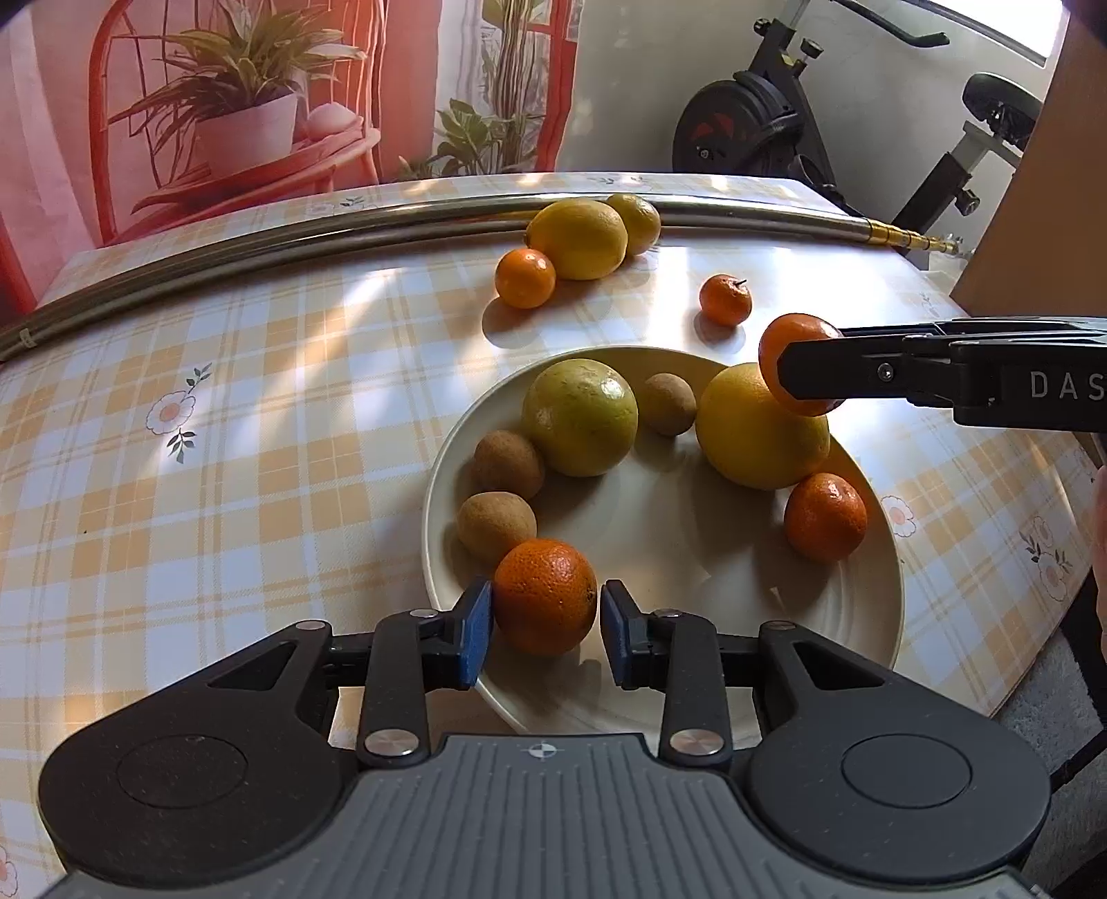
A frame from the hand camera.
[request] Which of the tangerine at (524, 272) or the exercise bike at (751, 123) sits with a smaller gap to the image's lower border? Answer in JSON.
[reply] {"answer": "the tangerine"}
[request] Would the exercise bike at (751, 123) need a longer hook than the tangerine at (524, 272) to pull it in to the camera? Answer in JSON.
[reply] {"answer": "yes"}
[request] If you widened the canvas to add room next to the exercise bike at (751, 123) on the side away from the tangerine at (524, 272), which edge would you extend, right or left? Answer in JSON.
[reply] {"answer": "right"}
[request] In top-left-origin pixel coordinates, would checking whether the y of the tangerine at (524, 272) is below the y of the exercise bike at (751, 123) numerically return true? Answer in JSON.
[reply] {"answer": "no"}
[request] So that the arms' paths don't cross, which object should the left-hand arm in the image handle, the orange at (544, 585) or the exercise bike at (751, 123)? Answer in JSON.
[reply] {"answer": "the orange"}
